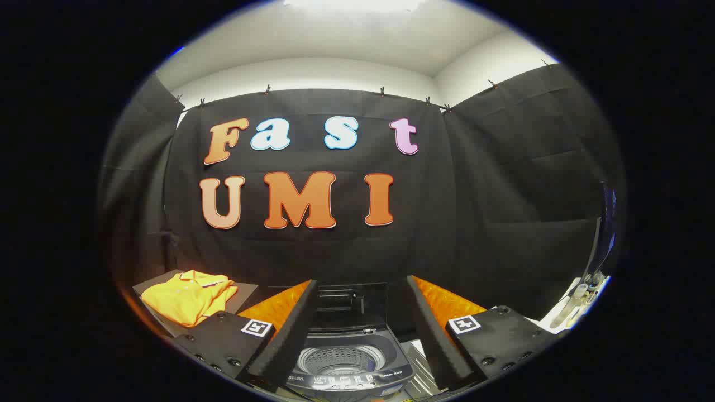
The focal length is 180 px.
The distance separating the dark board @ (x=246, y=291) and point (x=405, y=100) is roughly 154.5 cm.
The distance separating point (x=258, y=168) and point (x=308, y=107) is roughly 53.2 cm.
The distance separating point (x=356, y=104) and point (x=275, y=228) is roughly 98.7 cm.
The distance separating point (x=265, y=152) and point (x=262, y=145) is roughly 5.7 cm.
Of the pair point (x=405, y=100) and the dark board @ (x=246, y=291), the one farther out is point (x=405, y=100).
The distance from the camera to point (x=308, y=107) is 93.1 cm.
